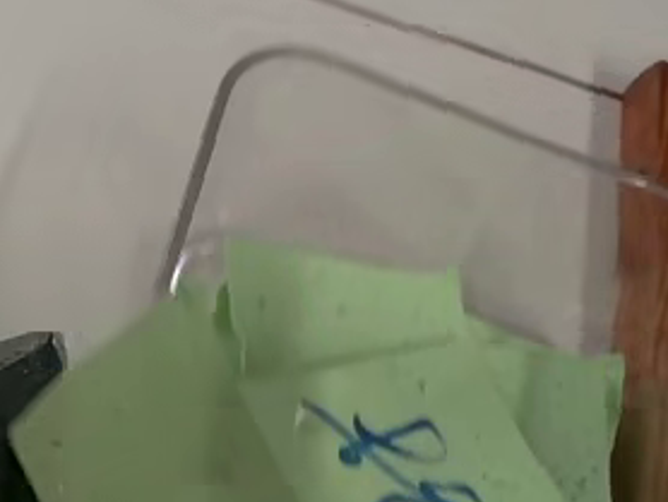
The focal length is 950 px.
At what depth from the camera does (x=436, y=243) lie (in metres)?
0.209

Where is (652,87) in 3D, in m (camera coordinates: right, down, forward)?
(0.083, -0.043, 0.254)

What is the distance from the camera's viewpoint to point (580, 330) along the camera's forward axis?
21.2 cm

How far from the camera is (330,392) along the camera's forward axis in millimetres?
155

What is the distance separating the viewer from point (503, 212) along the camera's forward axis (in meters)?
0.221

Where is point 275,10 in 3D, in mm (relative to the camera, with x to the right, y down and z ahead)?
(-14, -58, 231)

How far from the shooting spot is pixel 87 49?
20.7cm

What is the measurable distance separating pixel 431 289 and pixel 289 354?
0.034m

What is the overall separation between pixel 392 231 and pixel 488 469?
6.3cm

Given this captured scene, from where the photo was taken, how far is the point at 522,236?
0.721 ft

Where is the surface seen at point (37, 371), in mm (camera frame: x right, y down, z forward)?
(-28, 11, 88)

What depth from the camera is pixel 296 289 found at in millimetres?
165

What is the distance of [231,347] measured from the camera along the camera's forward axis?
152 millimetres

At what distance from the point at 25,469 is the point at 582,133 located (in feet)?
0.632

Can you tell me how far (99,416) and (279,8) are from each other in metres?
0.161

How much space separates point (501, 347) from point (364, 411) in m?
0.038

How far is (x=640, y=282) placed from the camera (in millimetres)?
223

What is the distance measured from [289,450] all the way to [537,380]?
0.060m
